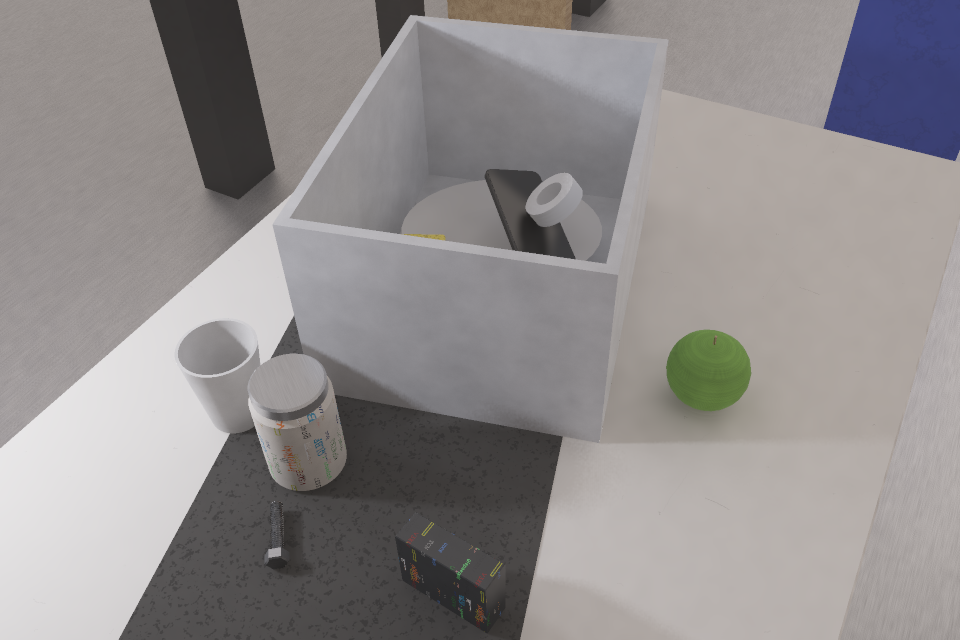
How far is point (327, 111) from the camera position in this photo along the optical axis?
112.65 inches

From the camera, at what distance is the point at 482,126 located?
1.117 meters

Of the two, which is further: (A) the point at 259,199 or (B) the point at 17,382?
(A) the point at 259,199

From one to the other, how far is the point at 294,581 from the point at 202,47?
1.784 m

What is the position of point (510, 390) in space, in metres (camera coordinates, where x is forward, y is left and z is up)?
(0.850, -0.029, -0.067)

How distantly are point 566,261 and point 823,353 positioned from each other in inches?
14.81

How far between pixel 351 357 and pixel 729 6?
9.533 feet

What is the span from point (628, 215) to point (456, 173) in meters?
0.450

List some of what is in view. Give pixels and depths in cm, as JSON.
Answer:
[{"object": "box", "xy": [452, 572], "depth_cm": 70.0}, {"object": "cup", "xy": [218, 356], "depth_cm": 89.2}]

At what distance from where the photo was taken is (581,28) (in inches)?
126.55

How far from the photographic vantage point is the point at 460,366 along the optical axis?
0.843 meters

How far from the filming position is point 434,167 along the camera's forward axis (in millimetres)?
1180

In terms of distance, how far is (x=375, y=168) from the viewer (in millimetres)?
979

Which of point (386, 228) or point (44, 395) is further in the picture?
point (44, 395)

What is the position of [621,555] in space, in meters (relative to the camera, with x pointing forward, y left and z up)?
(0.785, -0.124, -0.207)

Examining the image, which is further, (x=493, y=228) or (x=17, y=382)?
(x=17, y=382)

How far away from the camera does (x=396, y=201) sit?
1071 mm

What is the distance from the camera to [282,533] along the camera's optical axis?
2.611 ft
